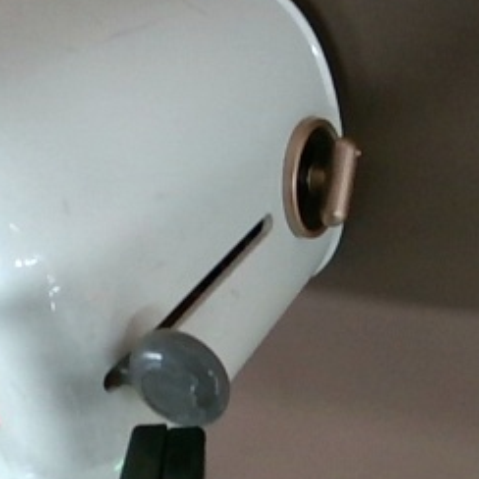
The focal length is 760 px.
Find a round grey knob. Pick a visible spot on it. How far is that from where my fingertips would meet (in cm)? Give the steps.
Where the fingertips would meet: pixel (174, 451), depth ≈ 15.5 cm
Round grey knob: pixel (181, 377), depth ≈ 16.3 cm
Forward = object depth − fingertip depth = 16.3 − 15.5 = 0.8 cm
Right of the fingertips ≈ 0.1 cm
Down from the fingertips ≈ -1.3 cm
Total distance = √(forward² + right² + down²) = √(0.8² + 0.1² + (-1.3)²) = 1.5 cm
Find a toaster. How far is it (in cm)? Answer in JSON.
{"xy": [67, 159], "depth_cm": 17.1}
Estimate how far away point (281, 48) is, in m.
0.24
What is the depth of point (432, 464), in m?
0.34
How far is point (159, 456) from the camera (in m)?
0.14
